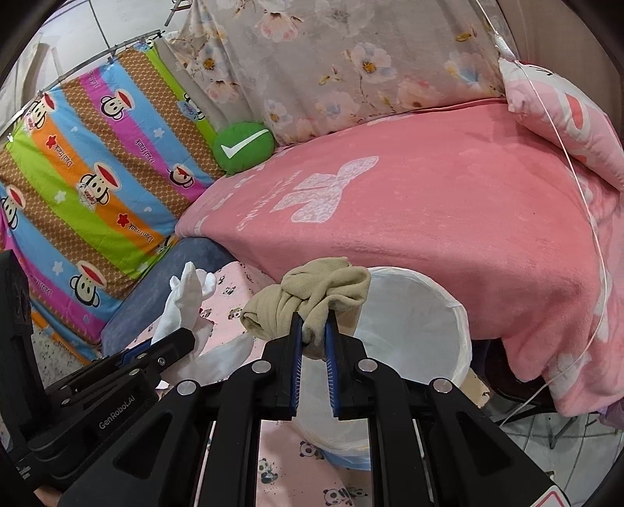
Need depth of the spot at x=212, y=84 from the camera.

Somewhere near 0.945m.

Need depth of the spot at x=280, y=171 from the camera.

Somewhere near 0.843m.

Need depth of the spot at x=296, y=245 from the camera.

Somewhere near 0.479m.

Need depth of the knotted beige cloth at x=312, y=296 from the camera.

Somewhere near 0.131m.

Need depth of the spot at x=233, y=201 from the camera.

Somewhere near 0.852m.

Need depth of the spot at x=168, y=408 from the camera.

Somewhere near 0.052m.

